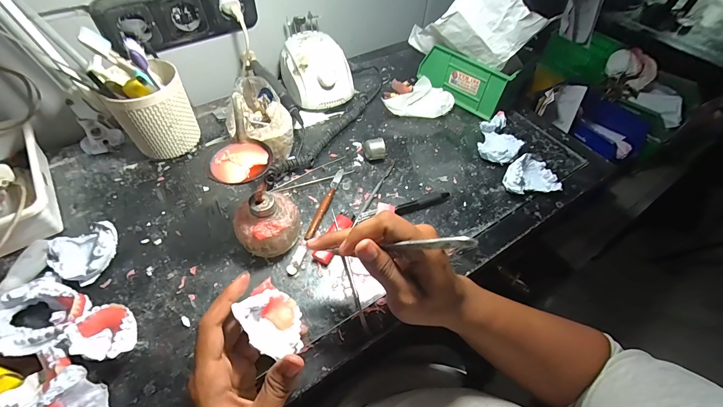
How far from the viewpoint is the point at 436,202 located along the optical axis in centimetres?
45.6

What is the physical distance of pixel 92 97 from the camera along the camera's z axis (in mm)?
425

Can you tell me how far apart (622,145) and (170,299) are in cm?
81.6

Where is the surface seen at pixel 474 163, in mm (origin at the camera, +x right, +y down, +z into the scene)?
(177, -62, 510)

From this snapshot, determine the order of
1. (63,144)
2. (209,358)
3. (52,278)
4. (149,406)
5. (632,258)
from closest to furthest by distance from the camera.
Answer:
(209,358) < (149,406) < (52,278) < (63,144) < (632,258)

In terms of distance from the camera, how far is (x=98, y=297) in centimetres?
35.8

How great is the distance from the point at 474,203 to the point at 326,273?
0.232 m

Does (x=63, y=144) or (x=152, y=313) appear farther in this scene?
(x=63, y=144)

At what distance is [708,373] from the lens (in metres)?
1.179

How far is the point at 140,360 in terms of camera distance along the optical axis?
32.7 centimetres

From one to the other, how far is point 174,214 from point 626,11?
1.124 meters

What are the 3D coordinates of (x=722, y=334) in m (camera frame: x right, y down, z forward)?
(1.178, 0.429, 1.064)

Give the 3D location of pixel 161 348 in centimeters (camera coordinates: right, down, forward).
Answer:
(-20.4, 14.9, 33.3)

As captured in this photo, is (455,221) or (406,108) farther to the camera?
(406,108)

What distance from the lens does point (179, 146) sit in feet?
1.563

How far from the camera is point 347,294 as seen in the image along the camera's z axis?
374 mm

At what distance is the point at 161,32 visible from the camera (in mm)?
478

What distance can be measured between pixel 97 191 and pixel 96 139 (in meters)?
0.086

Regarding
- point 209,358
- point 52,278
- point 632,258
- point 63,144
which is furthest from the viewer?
point 632,258

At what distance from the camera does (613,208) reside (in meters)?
0.697

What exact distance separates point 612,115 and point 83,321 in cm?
94.0

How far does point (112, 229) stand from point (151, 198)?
0.239 ft

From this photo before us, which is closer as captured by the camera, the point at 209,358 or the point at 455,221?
the point at 209,358
